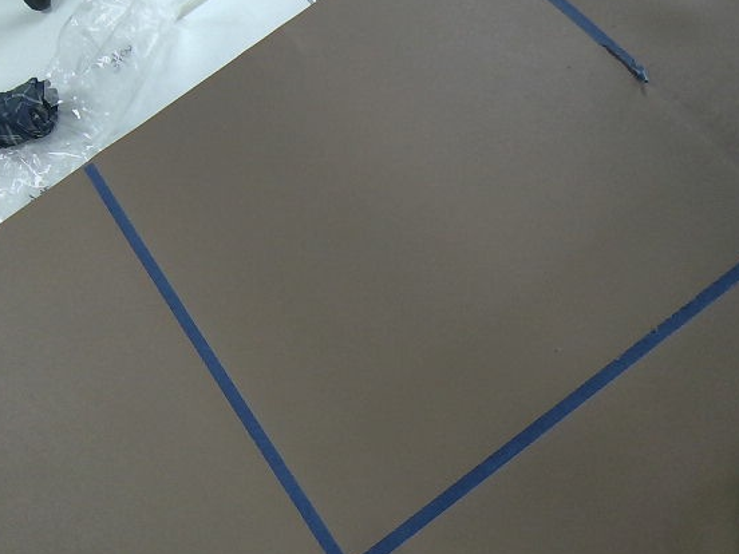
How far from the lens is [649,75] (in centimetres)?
49.1

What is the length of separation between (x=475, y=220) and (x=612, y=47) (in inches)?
7.22

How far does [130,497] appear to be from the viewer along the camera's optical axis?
0.445 m

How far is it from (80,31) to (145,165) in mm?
263

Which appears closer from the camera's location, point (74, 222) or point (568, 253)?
point (568, 253)

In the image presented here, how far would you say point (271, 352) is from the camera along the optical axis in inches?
18.31

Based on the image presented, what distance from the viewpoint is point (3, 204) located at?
652mm

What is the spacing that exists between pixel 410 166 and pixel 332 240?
0.280 feet

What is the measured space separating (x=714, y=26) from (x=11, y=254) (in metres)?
0.603

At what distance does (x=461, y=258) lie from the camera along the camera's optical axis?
466 millimetres

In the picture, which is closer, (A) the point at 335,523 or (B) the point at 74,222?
(A) the point at 335,523

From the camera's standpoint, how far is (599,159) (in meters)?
0.475

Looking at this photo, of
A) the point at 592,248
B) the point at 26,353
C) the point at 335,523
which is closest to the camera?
the point at 335,523

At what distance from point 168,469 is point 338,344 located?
5.99 inches

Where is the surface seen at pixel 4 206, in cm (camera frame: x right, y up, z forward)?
(-37.9, 7.3, 65.0)

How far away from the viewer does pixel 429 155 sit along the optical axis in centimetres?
49.7

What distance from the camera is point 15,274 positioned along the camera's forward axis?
20.48 inches

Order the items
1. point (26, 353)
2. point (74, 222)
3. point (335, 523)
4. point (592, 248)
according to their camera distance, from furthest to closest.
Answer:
point (74, 222) → point (26, 353) → point (592, 248) → point (335, 523)

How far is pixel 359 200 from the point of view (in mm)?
495

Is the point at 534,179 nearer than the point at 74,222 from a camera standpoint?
Yes

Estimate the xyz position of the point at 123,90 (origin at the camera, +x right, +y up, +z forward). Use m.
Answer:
(-0.262, 0.199, 0.671)

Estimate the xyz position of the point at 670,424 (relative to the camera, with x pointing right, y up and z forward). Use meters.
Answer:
(0.198, -0.098, 0.407)

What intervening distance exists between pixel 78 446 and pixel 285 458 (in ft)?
0.529
